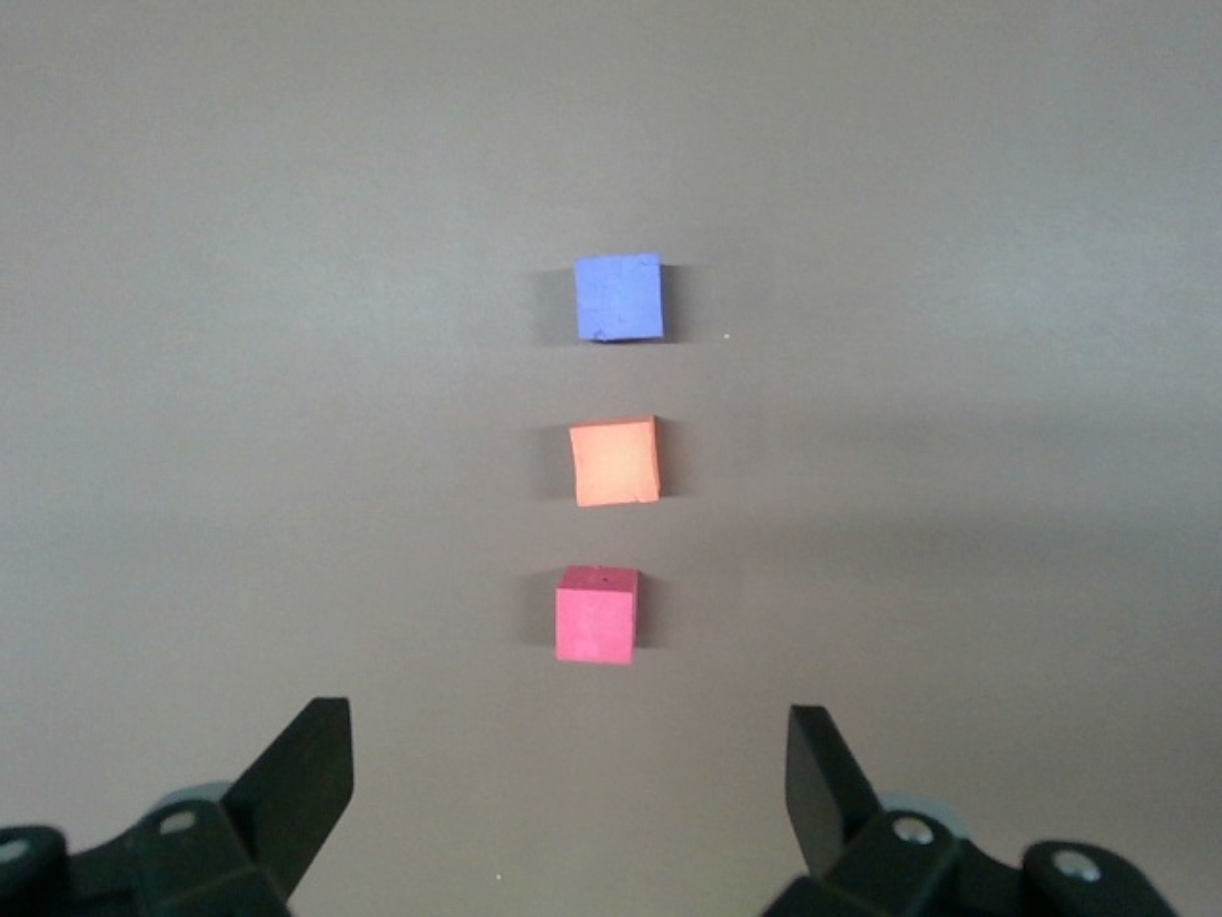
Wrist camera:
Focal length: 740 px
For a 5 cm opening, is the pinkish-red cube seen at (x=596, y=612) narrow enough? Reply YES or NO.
NO.
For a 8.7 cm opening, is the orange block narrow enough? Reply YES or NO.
YES.
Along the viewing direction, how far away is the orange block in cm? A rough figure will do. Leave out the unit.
55
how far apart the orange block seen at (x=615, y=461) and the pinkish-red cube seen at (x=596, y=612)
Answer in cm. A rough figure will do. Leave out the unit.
12
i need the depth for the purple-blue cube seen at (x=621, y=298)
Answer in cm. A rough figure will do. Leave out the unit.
54
